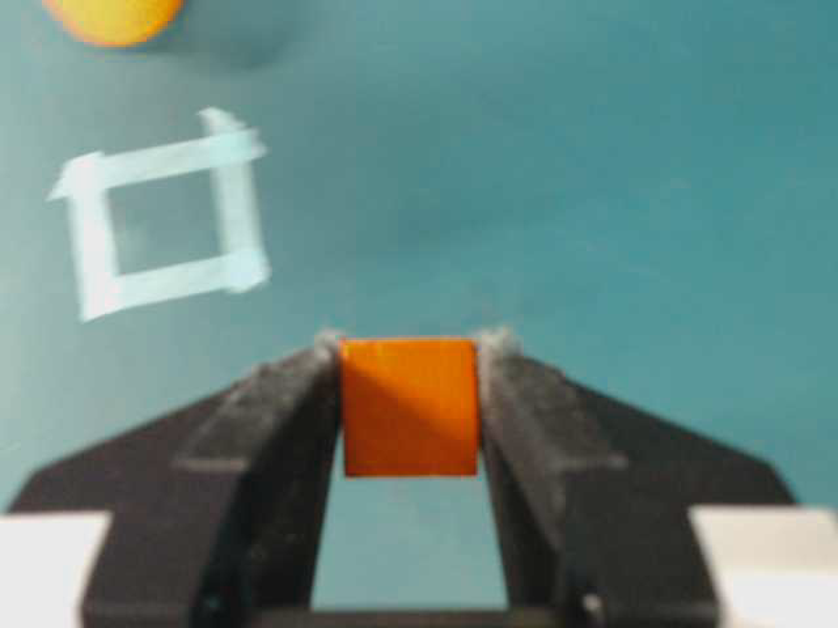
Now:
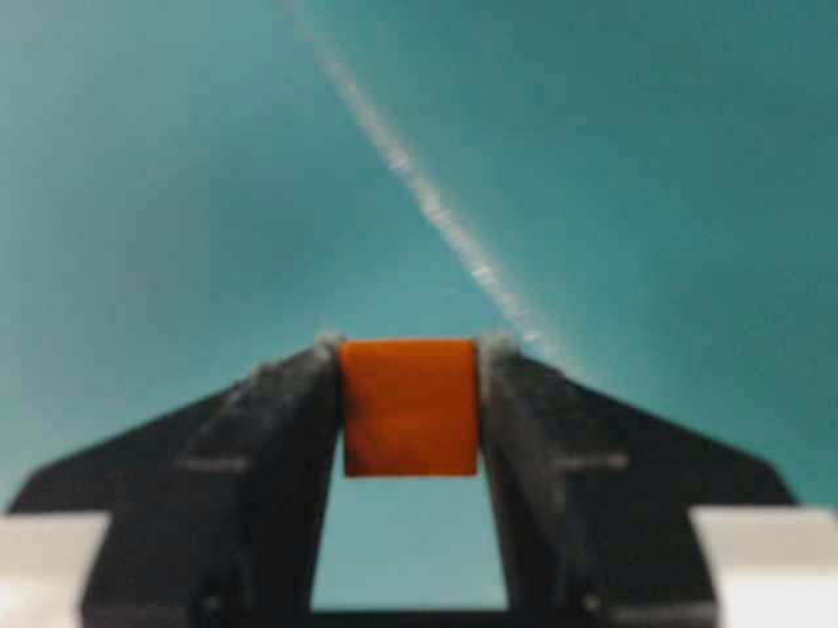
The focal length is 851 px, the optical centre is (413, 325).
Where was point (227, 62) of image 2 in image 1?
out of view
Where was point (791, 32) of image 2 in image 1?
out of view
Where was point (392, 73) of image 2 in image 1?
out of view
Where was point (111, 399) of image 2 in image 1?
[682, 200]
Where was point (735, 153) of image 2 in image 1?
out of view
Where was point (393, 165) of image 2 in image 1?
out of view
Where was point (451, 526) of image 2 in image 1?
out of view
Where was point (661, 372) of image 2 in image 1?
out of view
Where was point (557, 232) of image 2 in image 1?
out of view
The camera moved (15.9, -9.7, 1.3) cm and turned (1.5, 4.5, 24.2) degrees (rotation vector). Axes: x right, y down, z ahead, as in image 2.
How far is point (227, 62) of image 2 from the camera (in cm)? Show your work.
Match in image 1: out of view, so can't triangulate
Depth ≈ 33.6 cm
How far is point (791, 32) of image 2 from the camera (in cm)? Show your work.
Match in image 1: out of view, so can't triangulate
Depth ≈ 30.1 cm
